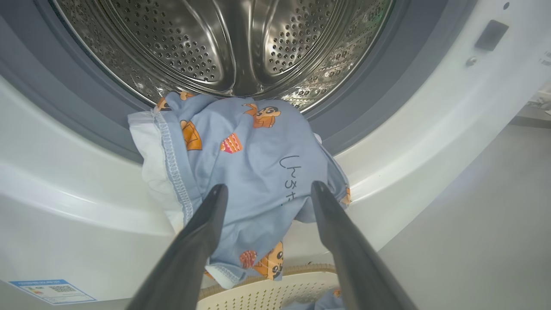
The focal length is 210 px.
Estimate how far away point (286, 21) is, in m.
0.425
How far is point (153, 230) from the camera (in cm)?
22.6
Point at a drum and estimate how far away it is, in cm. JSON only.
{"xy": [232, 43], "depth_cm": 43.3}
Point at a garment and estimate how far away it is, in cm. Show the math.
Location: (258, 172)
Opposite edges: (169, 220), (309, 124)
Span in pixels = √((309 - 169)² + (220 - 124)²) = 170 px
Real span ≈ 14.2 cm
Distance = focal length · real span / span in pixels = 210 · 14.2 / 170 = 17.5 cm
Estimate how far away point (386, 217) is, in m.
0.313
